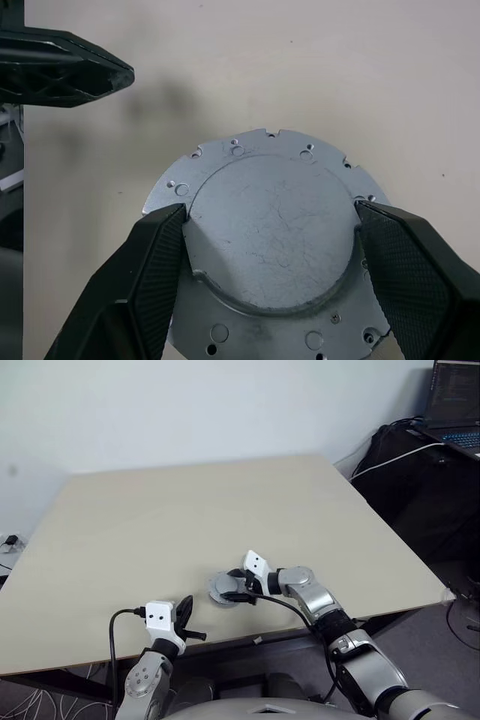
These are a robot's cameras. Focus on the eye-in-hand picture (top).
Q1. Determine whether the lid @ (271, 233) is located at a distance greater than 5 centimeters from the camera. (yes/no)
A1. Yes

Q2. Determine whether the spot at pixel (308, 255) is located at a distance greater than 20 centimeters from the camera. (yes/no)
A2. No

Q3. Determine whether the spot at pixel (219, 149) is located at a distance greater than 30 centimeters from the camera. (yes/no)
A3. No

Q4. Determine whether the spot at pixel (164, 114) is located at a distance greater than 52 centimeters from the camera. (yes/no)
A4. No

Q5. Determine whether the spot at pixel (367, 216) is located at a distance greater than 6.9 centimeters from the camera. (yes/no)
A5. Yes

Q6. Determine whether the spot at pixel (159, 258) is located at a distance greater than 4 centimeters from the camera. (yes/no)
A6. Yes

